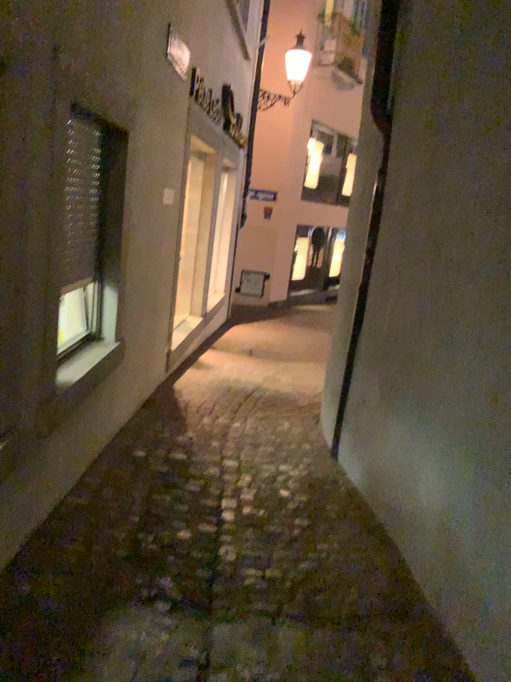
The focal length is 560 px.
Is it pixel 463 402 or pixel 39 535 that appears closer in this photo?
pixel 463 402

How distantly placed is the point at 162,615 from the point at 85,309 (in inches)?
65.1

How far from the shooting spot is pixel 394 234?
2.93 metres

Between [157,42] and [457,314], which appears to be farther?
[157,42]

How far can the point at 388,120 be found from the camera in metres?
3.10

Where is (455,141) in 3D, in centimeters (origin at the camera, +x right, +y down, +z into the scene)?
(79, -76, 223)

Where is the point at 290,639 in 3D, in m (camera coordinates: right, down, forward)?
(0.12, 1.06, 1.95)

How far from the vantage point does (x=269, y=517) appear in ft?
9.35

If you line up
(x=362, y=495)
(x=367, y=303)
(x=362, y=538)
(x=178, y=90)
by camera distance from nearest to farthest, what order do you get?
(x=362, y=538)
(x=362, y=495)
(x=367, y=303)
(x=178, y=90)

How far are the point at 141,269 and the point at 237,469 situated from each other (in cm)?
149

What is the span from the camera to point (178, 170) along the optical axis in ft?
15.0

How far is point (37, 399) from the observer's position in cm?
214

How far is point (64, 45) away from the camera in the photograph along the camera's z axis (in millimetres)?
1976

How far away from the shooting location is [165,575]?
7.36 ft

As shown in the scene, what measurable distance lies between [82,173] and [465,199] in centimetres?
169

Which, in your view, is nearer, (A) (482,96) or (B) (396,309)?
(A) (482,96)

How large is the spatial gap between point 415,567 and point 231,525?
874 mm

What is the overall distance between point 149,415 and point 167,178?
178 cm

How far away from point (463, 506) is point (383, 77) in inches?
94.7

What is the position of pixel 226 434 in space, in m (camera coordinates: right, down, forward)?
(-0.20, 0.73, 4.08)

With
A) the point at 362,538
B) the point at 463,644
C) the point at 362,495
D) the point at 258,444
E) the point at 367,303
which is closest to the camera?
the point at 463,644

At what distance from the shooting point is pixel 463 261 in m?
2.14

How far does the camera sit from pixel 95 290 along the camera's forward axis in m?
3.12
